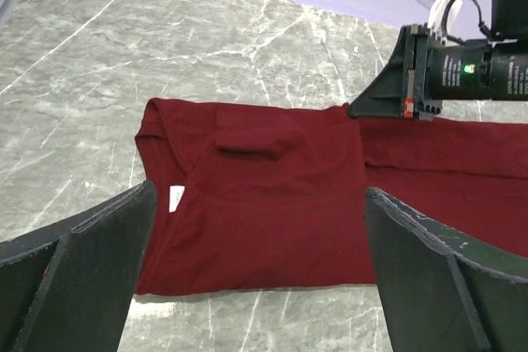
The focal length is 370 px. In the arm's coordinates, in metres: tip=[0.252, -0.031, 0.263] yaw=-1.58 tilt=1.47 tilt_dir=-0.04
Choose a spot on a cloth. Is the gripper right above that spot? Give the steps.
Cloth: pixel (275, 180)
Where the gripper would land: (192, 307)
Offset right in the picture ~ 0.079 m
Offset up in the picture ~ 0.147 m
Picture right, in the arm's axes = (cos(yaw), sin(yaw)) = (cos(-1.58), sin(-1.58)) = (-0.009, -1.000)
Picture up, in the arm's axes = (-sin(yaw), cos(yaw)) = (1.000, -0.009)
Move = offset right * picture right + offset up * picture up = 0.079 * (-0.009, -1.000) + 0.147 * (1.000, -0.009) = (0.146, -0.080) m
New position = tip + move = (0.252, -0.031) + (0.146, -0.080) = (0.398, -0.111) m
Length of the move = sqrt(0.146**2 + (-0.080)**2) = 0.166 m
Lined up (within 0.02 m)? 0.166 >= 0.02, so no
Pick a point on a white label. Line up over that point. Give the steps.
White label: pixel (177, 190)
Where the gripper would land: (192, 307)
Offset right in the picture ~ -0.033 m
Offset up in the picture ~ 0.118 m
Picture right, in the arm's axes = (cos(yaw), sin(yaw)) = (cos(-1.58), sin(-1.58)) = (-0.009, -1.000)
Picture up, in the arm's axes = (-sin(yaw), cos(yaw)) = (1.000, -0.009)
Move = offset right * picture right + offset up * picture up = -0.033 * (-0.009, -1.000) + 0.118 * (1.000, -0.009) = (0.118, 0.032) m
New position = tip + move = (0.252, -0.031) + (0.118, 0.032) = (0.370, 0.001) m
Length of the move = sqrt(0.118**2 + 0.032**2) = 0.122 m
Lined up before moving (within 0.02 m)? 0.122 >= 0.02, so no
